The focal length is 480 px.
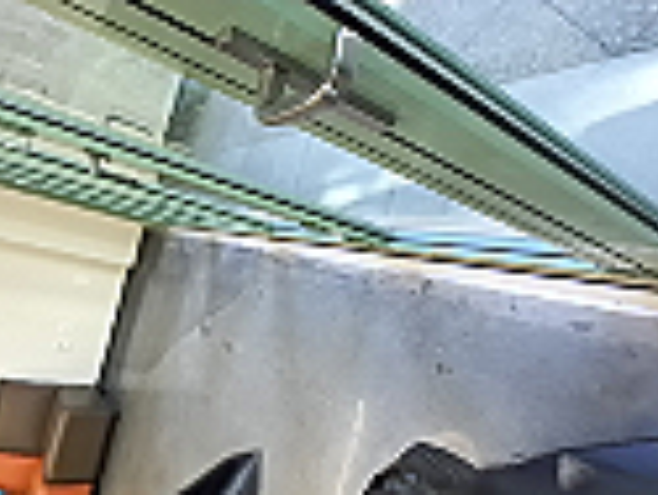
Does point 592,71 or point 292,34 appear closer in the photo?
point 292,34

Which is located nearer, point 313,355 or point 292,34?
point 292,34

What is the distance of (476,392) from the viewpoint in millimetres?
1416

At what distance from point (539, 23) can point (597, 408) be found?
123.1cm

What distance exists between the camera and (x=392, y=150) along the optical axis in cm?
59.6

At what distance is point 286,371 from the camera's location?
2.313 m

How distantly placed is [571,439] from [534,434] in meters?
0.110

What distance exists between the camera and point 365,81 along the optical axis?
0.448 m

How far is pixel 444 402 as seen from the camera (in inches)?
59.15

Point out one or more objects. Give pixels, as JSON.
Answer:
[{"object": "pale wall", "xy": [2, 276]}]

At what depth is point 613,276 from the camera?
3.827ft

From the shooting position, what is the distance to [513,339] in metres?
1.358

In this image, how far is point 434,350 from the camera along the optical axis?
159.2 cm

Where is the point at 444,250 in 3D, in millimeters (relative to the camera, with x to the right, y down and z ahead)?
(397, 9, 1608)

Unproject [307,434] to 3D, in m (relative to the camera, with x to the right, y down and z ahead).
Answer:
(-0.087, 0.801, 2.041)

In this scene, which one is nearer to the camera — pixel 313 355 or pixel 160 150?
pixel 160 150

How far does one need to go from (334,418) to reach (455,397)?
0.633 metres

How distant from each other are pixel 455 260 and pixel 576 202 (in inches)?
36.25
